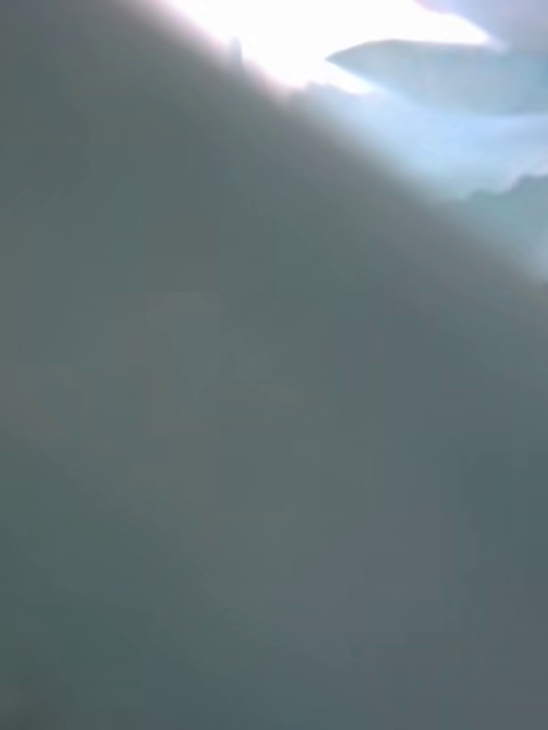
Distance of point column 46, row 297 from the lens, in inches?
4.8 inches.

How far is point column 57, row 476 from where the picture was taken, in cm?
12.2 centimeters.

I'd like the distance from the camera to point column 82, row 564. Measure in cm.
12.2 centimeters.

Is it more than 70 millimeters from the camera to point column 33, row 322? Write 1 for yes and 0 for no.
1

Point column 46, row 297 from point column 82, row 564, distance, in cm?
7.4 centimeters.

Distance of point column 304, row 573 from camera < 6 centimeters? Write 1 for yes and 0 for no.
0

